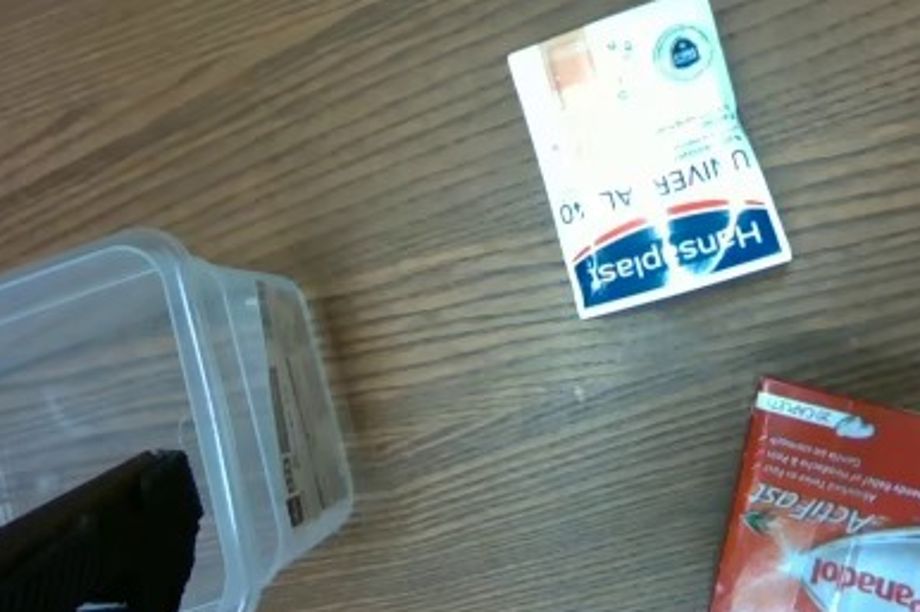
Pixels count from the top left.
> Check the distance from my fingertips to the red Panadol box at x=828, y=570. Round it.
21 cm.
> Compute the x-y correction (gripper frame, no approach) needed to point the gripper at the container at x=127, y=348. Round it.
20 cm to the left, 14 cm down.
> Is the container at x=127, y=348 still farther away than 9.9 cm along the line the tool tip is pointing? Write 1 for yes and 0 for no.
1
